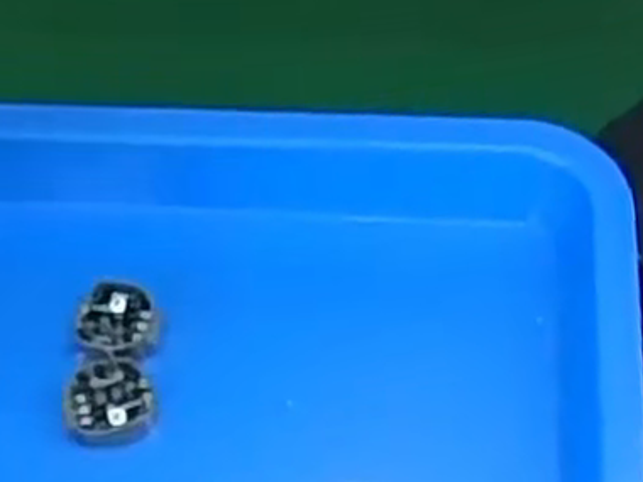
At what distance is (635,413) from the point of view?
36.3cm

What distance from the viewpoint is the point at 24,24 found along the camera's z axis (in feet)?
2.721

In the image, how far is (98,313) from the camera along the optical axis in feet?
1.367

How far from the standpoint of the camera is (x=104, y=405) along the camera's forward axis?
0.401 m

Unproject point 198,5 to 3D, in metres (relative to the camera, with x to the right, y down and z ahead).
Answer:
(-0.085, -0.164, 0.868)

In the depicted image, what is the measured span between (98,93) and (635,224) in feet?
1.776

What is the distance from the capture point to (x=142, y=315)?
16.40 inches

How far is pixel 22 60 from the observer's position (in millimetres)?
833

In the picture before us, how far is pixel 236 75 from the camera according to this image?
0.884m

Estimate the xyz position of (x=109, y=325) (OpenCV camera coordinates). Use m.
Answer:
(-0.069, 0.028, 0.415)

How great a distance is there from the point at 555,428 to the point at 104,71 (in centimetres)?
54.7

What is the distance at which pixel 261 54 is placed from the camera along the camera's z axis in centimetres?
88.5

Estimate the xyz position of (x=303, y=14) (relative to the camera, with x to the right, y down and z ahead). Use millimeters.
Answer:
(-13, -162, 883)

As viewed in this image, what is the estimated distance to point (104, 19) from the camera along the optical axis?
85.0cm

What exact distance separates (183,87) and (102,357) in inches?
19.56

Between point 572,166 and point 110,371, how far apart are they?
16.5 cm
